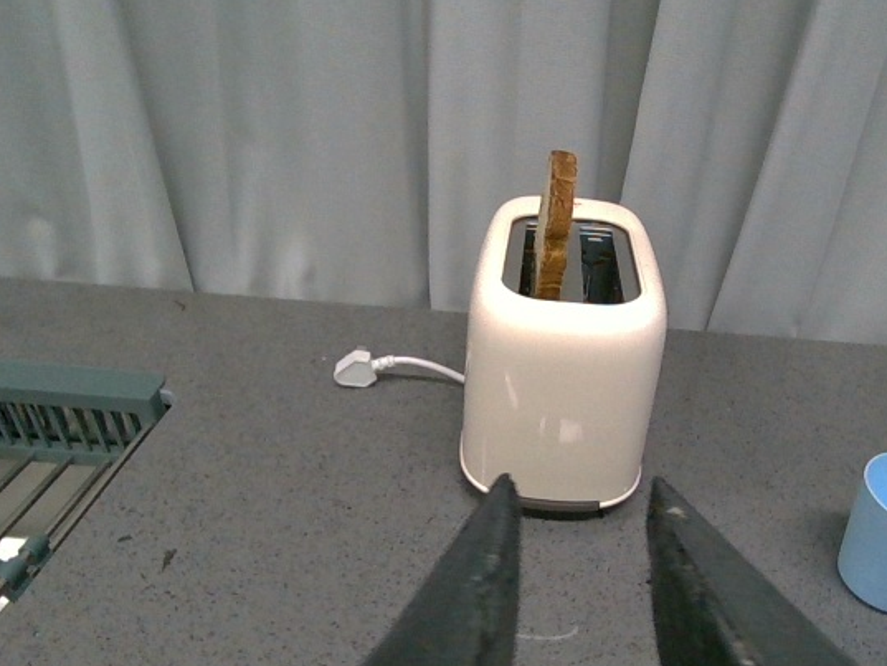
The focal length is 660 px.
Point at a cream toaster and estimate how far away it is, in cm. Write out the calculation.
Pixel: (564, 367)
Edge pixels: (468, 347), (659, 361)
Span in the image = √((659 − 468)² + (361 − 347)²) = 192 px
Physical span ≈ 12.2 cm
Distance from the camera = focal length × physical span / span in the image = 660 × 12.2 / 192 = 41.9 cm
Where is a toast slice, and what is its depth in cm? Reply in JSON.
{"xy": [557, 223], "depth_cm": 39.2}
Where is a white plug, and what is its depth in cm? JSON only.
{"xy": [360, 367], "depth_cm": 59.3}
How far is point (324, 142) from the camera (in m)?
0.639
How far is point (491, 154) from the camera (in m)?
0.630
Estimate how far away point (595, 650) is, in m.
0.390
